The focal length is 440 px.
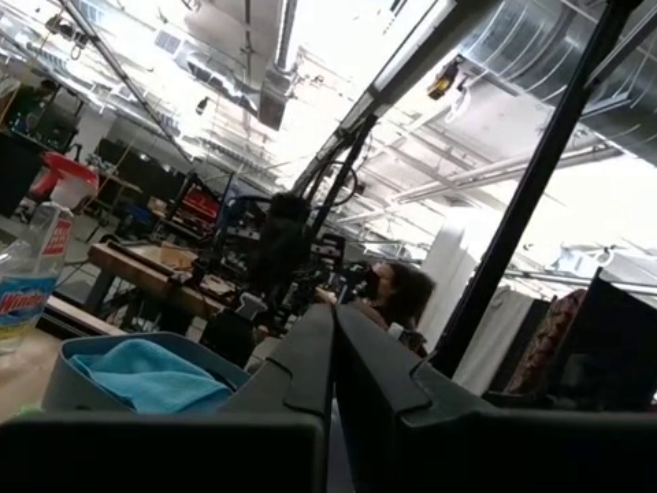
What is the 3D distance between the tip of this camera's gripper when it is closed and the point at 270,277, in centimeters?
55.8

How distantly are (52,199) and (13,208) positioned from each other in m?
5.385

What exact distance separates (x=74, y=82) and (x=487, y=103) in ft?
15.323

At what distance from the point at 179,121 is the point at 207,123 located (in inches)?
13.41

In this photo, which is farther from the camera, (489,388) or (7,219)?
(7,219)

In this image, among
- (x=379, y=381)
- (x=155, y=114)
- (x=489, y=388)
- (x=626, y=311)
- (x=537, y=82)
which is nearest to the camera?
(x=379, y=381)

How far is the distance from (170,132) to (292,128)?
153.1 centimetres

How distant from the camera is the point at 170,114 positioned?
5.390 meters

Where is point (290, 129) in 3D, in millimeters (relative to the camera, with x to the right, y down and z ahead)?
(-480, -1460, 5526)

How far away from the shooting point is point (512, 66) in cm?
256.7

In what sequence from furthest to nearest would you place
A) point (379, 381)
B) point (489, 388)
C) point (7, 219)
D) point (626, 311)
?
1. point (7, 219)
2. point (489, 388)
3. point (626, 311)
4. point (379, 381)

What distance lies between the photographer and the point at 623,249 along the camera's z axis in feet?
15.081

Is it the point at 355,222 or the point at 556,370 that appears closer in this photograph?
the point at 556,370

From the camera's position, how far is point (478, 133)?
4.292m

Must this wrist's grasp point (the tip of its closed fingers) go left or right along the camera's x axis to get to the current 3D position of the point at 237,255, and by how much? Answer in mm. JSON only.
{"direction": "left", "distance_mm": 137}

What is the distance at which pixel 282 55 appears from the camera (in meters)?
4.064

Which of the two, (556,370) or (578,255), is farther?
(578,255)

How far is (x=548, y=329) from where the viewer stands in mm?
3015

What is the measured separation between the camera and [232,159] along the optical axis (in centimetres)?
552.8

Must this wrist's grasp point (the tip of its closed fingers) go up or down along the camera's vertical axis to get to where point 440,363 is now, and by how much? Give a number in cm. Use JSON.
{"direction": "down", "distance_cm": 19.4}

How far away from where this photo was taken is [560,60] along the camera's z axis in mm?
2477

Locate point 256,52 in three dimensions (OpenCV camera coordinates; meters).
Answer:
(-0.793, -2.119, 4.804)

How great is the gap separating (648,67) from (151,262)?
2764 mm

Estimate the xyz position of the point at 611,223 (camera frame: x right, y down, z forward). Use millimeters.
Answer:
(2641, -211, 4332)

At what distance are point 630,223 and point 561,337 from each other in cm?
222.8

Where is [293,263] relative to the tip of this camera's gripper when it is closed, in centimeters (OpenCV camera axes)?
(-5.3, 0.5, 53.0)

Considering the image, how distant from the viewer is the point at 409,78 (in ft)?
8.676
